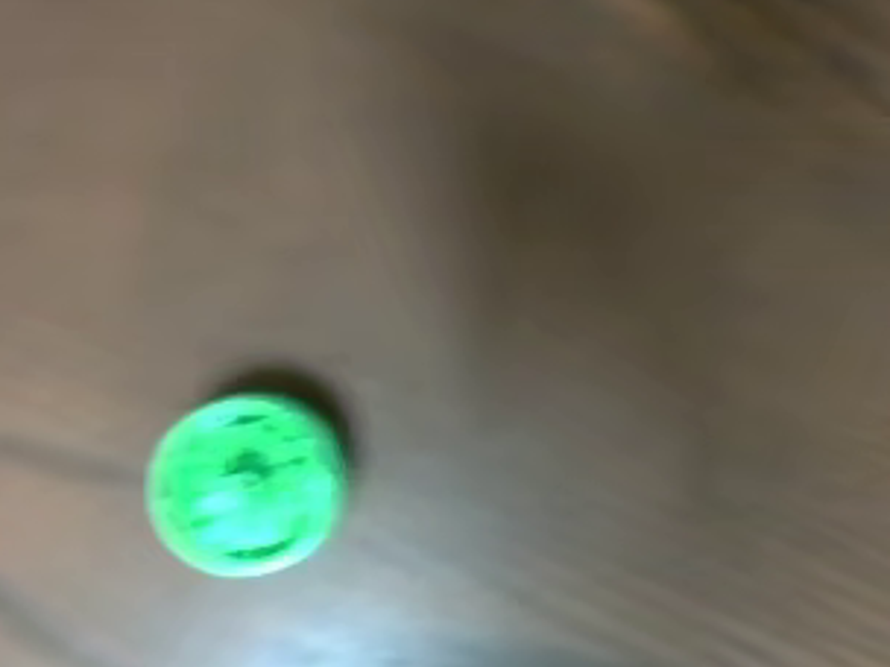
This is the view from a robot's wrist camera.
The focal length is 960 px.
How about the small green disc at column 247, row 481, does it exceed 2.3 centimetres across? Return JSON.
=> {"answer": true}
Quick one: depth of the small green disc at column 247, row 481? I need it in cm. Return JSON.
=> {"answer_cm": 27.0}
